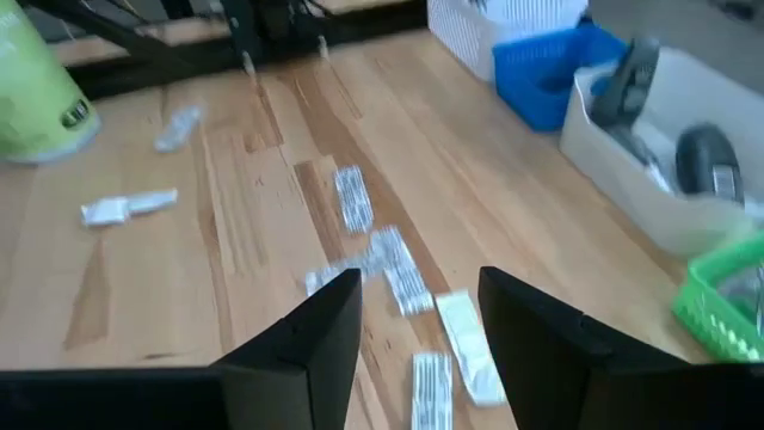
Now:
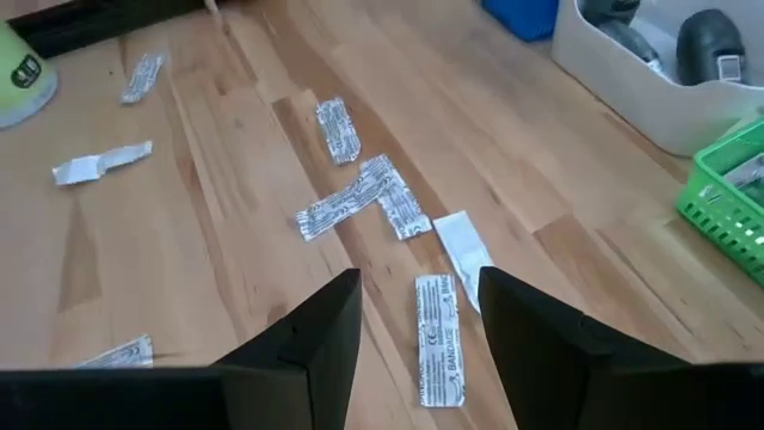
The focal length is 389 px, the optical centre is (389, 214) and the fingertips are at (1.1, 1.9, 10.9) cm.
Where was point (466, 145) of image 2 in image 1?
[472, 225]
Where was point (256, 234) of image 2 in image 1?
[264, 292]
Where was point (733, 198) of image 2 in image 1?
[722, 308]
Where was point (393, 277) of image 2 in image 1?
[392, 352]
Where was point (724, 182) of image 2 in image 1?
[714, 293]
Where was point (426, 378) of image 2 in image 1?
out of view
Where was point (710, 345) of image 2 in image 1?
out of view
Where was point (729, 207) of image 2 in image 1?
[719, 314]
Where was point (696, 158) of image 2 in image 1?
[690, 268]
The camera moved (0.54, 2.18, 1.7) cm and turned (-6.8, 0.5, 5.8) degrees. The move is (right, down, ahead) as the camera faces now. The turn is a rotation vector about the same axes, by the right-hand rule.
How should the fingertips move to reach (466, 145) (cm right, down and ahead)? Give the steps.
In image 1: (472, 225)
Lens distortion: small
With the camera's turn undone = (472, 225) rotated by (6.8, -0.5, -5.8) degrees = (467, 171)
Shift in y = 171 - 145 = 26 px
Pixels from centre = 171 - 214 = -43 px
Depth = (focal length × move down - pixels from centre × move ahead) / shift = (389 × 2.18 - (-43) × 1.7) / 26 = (848.02 - (-73.1)) / 26 = 921.12 / 26 = 35.4 cm
Right of the camera = (x - centre x) × depth / focal length = (466 - 389) × 35.4 / 389 = 7.0 cm
Down from the camera = (y - centre y) × depth / focal length = (145 - 214) × 35.4 / 389 = -6.3 cm
From the fingertips = (right, down, depth) - fingertips = (7.0, -6.3, 35.4) - (1.1, 1.9, 10.9) = (5.9, -8.2, 24.5) cm
Would closing now pinch that exact spot? no
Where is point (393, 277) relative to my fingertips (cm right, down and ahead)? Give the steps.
In image 1: (392, 352)
Lens distortion: small
With the camera's turn undone = (392, 352) rotated by (6.8, -0.5, -5.8) degrees = (400, 301)
Shift in y = 301 - 277 = 24 px
Pixels from centre = 301 - 214 = 87 px
Depth = (focal length × move down - pixels from centre × move ahead) / shift = (389 × 2.18 - 87 × 1.7) / 24 = (848.02 - 147.9) / 24 = 700.12 / 24 = 29.2 cm
Right of the camera = (x - centre x) × depth / focal length = (393 - 389) × 29.2 / 389 = 0.3 cm
Down from the camera = (y - centre y) × depth / focal length = (277 - 214) × 29.2 / 389 = 4.7 cm
From the fingertips = (right, down, depth) - fingertips = (0.3, 4.7, 29.2) - (1.1, 1.9, 10.9) = (-0.8, 2.8, 18.3) cm
Would closing now pinch that exact spot? no
